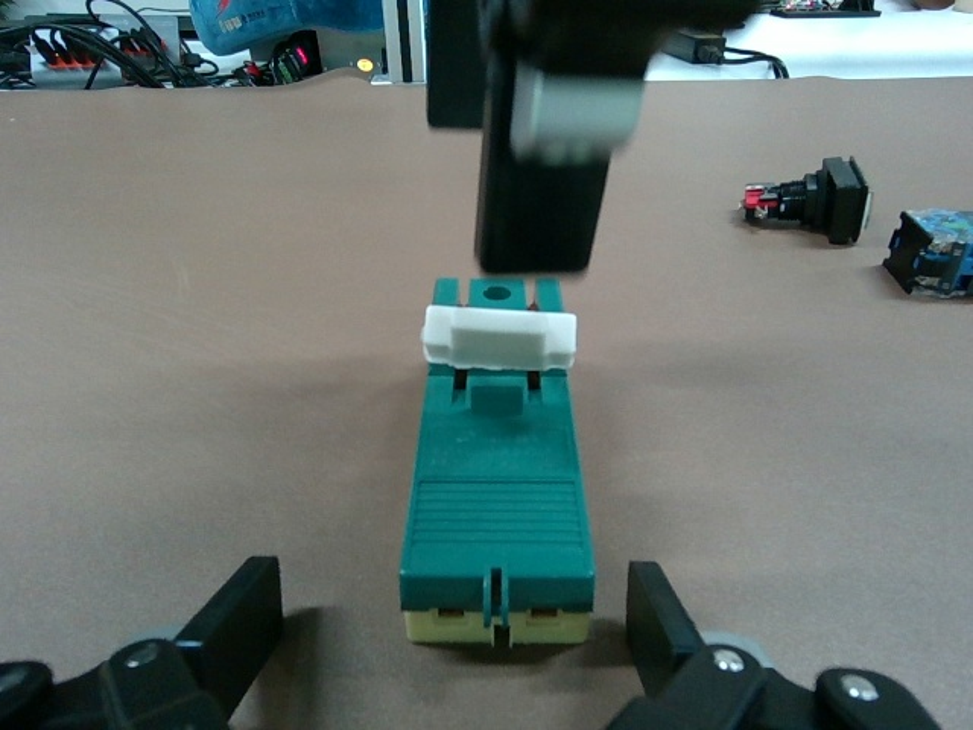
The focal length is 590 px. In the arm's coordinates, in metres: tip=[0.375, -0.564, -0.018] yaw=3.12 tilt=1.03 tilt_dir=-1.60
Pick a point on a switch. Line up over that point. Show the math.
Switch: at (493, 502)
Spot straight below the gripper: (454, 594)
Offset right in the picture ≈ 0.011 m
Offset up in the picture ≈ 0.000 m
Picture right, in the arm's axes = (cos(yaw), sin(yaw)) = (cos(3.12), sin(3.12)) = (-1.000, 0.022)
Picture up, in the arm's axes = (-sin(yaw), cos(yaw)) = (-0.022, -1.000)
Move = offset right × picture right + offset up × picture up = 0.011 × (-1.000, 0.022) + 0.000 × (-0.022, -1.000) = (-0.011, 0.000) m
Goal = tip + move = (0.375, -0.564) + (-0.011, 0.000) = (0.364, -0.564) m
Length of the move = √((-0.011)² + 0.000²) = 0.011 m
Lined up already (within 0.02 m)? 0.011 < 0.02, so yes
